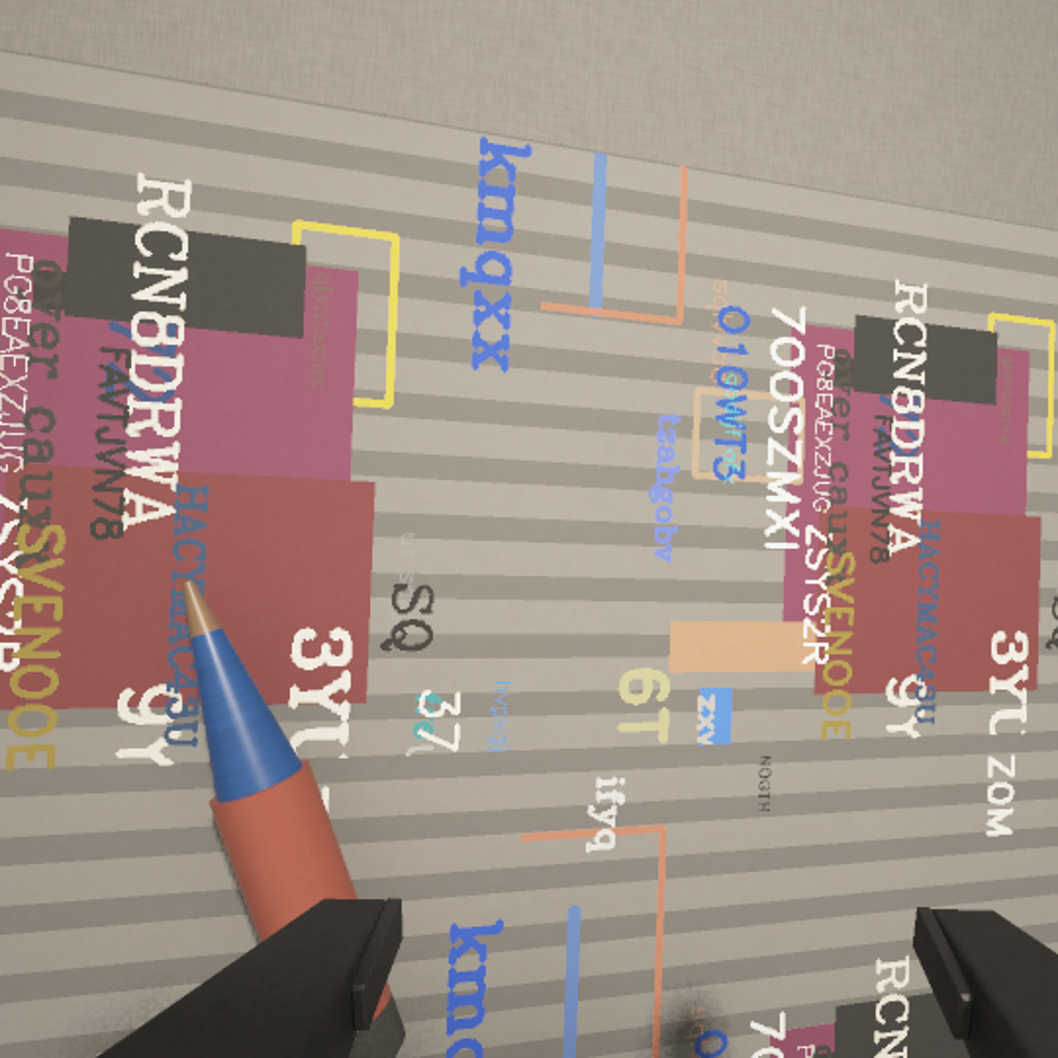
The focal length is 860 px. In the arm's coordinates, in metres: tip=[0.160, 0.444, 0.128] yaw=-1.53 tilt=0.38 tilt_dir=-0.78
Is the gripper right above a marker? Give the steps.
Marker: at (271, 808)
Going straight down, the gripper lands at: (544, 765)
Offset right in the picture ≈ -0.051 m
Offset up in the picture ≈ 0.000 m
Picture right, in the arm's axes = (cos(yaw), sin(yaw)) = (cos(-1.53), sin(-1.53)) = (0.041, -0.999)
Picture up, in the arm's axes = (-sin(yaw), cos(yaw)) = (0.999, 0.041)
Move = offset right * picture right + offset up * picture up = -0.051 * (0.041, -0.999) + 0.000 * (0.999, 0.041) = (-0.002, 0.051) m
New position = tip + move = (0.160, 0.444) + (-0.002, 0.051) = (0.158, 0.495) m
Length of the move = sqrt((-0.002)^2 + 0.051^2) = 0.051 m
Lined up (within 0.02 m)? 0.051 >= 0.02, so no
